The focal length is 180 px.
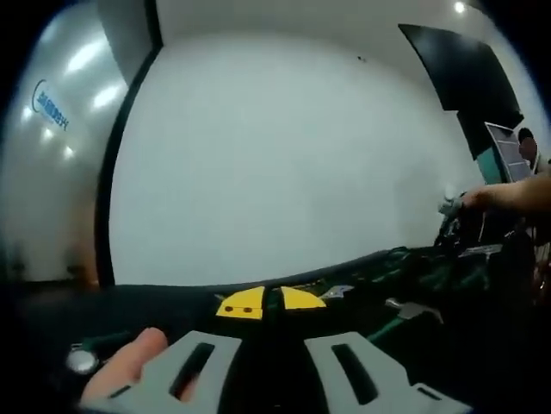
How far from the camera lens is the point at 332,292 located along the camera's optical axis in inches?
10.79

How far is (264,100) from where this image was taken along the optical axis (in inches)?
30.80

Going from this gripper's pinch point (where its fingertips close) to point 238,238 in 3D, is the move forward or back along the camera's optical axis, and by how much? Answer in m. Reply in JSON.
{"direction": "forward", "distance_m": 0.514}

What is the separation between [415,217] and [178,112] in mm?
1390

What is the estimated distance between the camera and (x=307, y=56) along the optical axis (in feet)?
3.075

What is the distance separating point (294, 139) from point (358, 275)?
2.036ft

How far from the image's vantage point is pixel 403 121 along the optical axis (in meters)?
1.015

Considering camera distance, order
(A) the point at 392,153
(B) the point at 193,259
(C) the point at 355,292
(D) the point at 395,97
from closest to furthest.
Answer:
(C) the point at 355,292, (B) the point at 193,259, (A) the point at 392,153, (D) the point at 395,97

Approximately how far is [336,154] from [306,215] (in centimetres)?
32.9

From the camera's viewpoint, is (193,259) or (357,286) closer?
(357,286)

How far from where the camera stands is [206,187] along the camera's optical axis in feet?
2.124

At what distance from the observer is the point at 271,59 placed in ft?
2.833

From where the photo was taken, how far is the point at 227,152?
0.694 meters

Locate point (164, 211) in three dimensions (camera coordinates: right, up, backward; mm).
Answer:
(-438, -22, -591)

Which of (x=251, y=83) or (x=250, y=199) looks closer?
(x=250, y=199)

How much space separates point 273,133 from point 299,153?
146mm

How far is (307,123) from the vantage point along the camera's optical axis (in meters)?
0.804

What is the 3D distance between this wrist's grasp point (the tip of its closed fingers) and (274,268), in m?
0.551

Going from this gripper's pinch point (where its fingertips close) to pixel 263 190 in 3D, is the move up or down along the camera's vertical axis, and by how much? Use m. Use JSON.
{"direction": "up", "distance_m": 0.110}

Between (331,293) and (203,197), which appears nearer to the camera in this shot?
(331,293)

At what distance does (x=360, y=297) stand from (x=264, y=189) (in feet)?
1.770

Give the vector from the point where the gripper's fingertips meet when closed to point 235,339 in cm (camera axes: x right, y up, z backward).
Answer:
(-1.4, 0.0, 7.0)

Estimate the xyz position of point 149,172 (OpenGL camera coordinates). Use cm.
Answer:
(-53.5, 13.5, -60.1)

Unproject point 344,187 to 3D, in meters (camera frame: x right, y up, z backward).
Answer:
(0.292, 0.082, -0.779)

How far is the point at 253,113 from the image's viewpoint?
0.754 meters

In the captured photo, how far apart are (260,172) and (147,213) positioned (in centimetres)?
48.3

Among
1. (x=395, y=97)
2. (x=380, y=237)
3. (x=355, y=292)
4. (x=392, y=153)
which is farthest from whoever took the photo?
(x=395, y=97)
